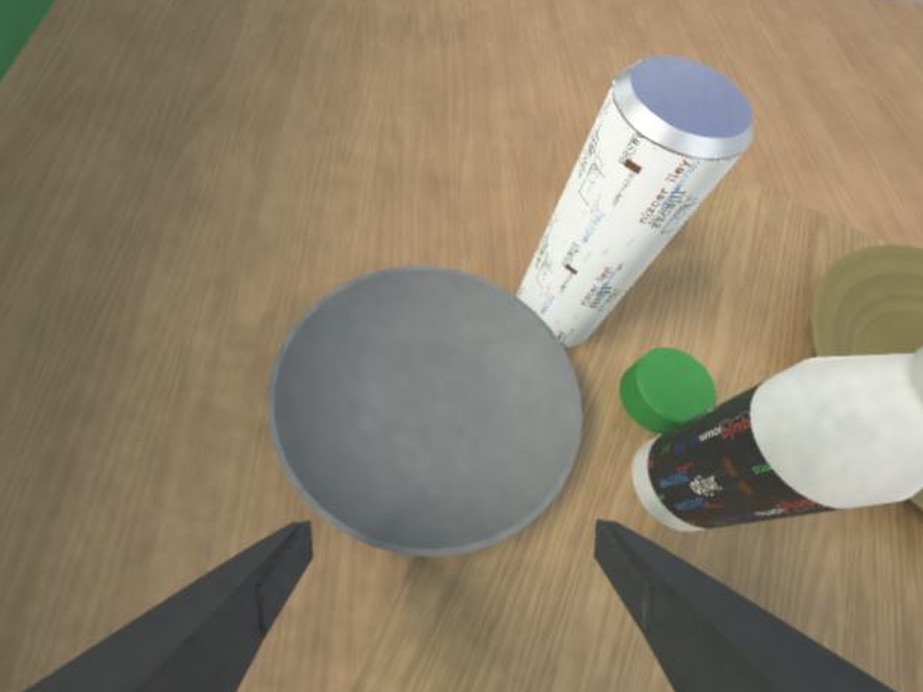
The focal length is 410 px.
jaws-to-can at pixel 635,188 translation (centimetres; use signs: + is right and down and forward):
(7, -12, 3)
fingertips nearer the bowl at pixel 425,411 or the bottle:
bowl
viewer distance to the cylinder at pixel 666,389 (centimetres):
23
fingertip-nearest of the spot at 682,457, the plate at pixel 904,319:
spot at 682,457
the spot at 698,245 distance from fingertips (centimetres):
30
Gripper-view vertical move to the cylinder at pixel 666,389:
up
lateral correction for the cylinder at pixel 666,389:
right
